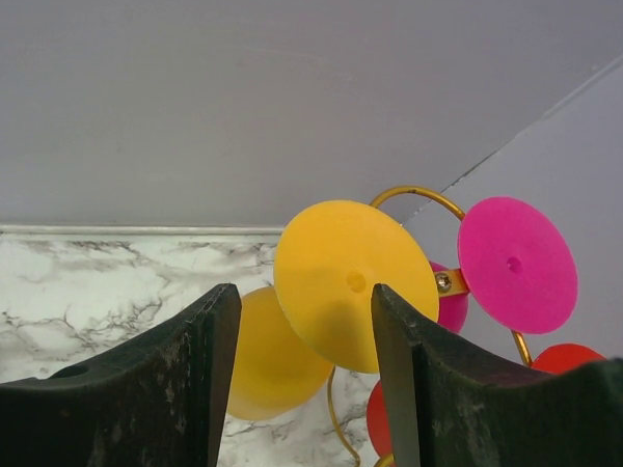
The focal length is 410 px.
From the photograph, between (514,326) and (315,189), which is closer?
(514,326)

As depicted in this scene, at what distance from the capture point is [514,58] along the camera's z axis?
31.6cm

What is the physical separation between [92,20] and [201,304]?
8.14 inches

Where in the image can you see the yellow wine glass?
(352, 283)

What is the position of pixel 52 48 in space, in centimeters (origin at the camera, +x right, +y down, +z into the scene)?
(-15.8, -11.3, 25.0)

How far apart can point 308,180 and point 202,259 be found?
0.546 feet

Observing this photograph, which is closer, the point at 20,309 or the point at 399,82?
the point at 399,82

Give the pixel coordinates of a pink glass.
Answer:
(514,264)

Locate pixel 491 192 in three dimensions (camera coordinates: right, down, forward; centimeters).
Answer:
(21.0, -4.8, 46.9)

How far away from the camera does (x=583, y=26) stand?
29.4 cm

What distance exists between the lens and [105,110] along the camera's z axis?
30.6cm

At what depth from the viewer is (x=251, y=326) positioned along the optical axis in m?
0.226

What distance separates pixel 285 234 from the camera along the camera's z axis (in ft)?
0.541

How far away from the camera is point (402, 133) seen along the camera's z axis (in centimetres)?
39.3

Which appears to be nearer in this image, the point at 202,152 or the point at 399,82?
the point at 399,82

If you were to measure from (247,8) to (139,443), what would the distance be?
0.797ft

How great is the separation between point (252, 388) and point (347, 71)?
22.9 cm

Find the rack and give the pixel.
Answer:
(414,191)

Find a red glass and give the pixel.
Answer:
(565, 357)

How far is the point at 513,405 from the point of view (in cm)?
4.3

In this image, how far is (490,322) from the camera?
46.1 cm
